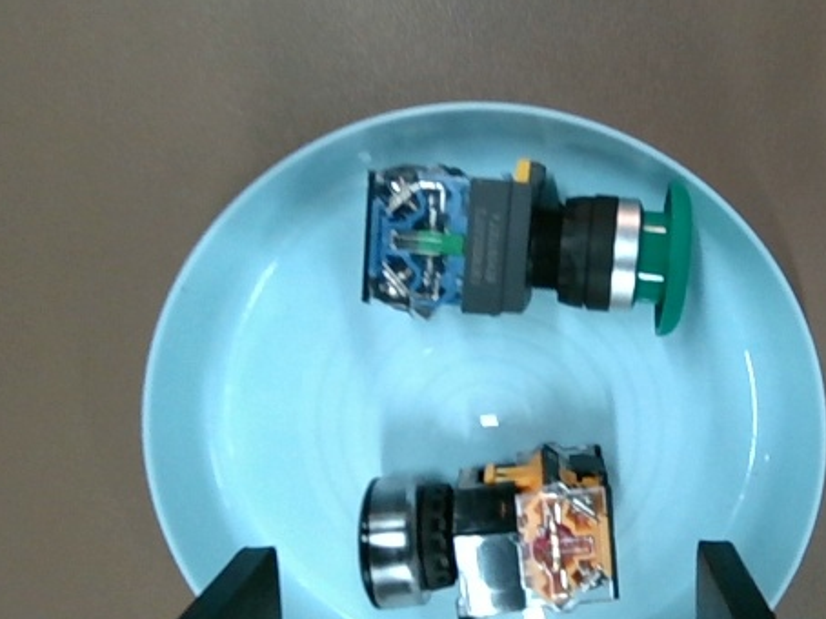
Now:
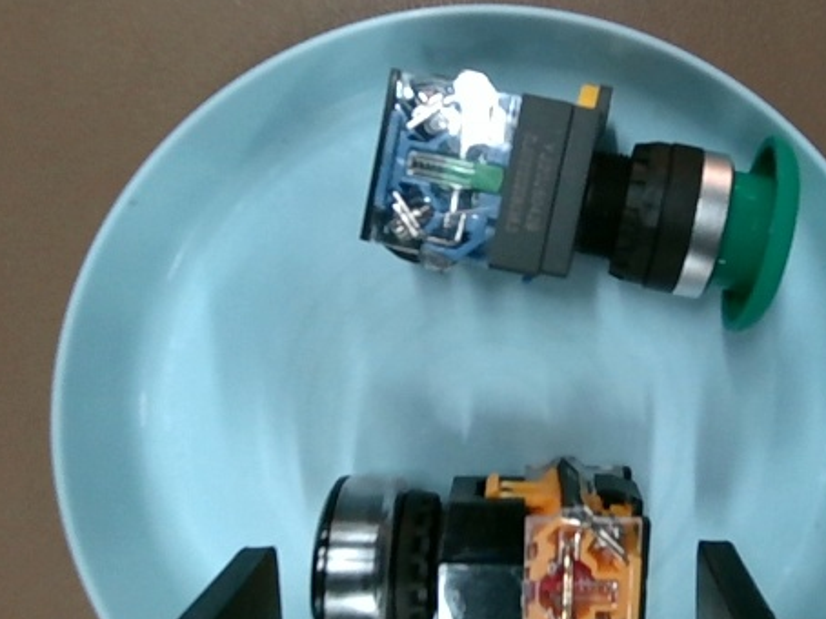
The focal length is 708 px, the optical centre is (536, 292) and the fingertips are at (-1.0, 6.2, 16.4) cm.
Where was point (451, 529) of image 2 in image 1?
[460, 510]
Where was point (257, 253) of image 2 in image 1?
[285, 312]
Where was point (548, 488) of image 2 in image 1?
[533, 470]
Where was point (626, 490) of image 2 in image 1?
[594, 466]
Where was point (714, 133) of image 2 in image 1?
[631, 177]
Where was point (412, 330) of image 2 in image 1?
[413, 358]
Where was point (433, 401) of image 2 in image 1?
[438, 411]
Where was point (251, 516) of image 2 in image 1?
[307, 516]
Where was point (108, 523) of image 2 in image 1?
[198, 533]
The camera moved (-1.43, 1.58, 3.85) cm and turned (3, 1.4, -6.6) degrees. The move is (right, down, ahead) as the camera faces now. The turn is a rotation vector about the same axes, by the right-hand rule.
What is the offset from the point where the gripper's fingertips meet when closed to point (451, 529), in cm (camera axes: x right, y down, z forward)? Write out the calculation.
In image 1: (460, 510)
Lens distortion: small
Without the rotation = (460, 510) rotated by (-3, -1.4, 6.6) degrees = (414, 541)
Parallax in x = 414 - 451 = -37 px
Pixels from centre = 414 - 536 = -122 px
Depth = (focal length * move right - pixels from centre * move ahead) / parallax = (708 * (-1.43) - (-122) * 3.85) / (-37) = (-1012.44 - (-469.7)) / (-37) = -542.74 / (-37) = 14.7 cm
Right of the camera = (x - centre x) * depth / focal length = (451 - 536) * 14.7 / 708 = -1.8 cm
Down from the camera = (y - centre y) * depth / focal length = (529 - 292) * 14.7 / 708 = 4.9 cm
Offset = (right, down, depth) - fingertips = (-1.8, 4.9, 14.7) - (-1.0, 6.2, 16.4) = (-0.8, -1.3, -1.7) cm
Would closing now pinch that exact spot? maybe
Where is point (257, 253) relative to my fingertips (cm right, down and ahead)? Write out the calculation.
In image 1: (285, 312)
Lens distortion: small
Without the rotation = (285, 312) rotated by (-3, -1.4, 6.6) degrees = (262, 319)
Parallax in y = 319 - 253 = 66 px
Pixels from centre = 319 - 292 = 27 px
Depth = (focal length * move down - pixels from centre * move ahead) / parallax = (708 * 1.58 - 27 * 3.85) / 66 = (1118.64 - 103.95) / 66 = 1014.69 / 66 = 15.4 cm
Right of the camera = (x - centre x) * depth / focal length = (257 - 536) * 15.4 / 708 = -6.1 cm
Down from the camera = (y - centre y) * depth / focal length = (253 - 292) * 15.4 / 708 = -0.8 cm
Offset = (right, down, depth) - fingertips = (-6.1, -0.8, 15.4) - (-1.0, 6.2, 16.4) = (-5.1, -7.0, -1.0) cm
Would closing now pinch that exact spot? no
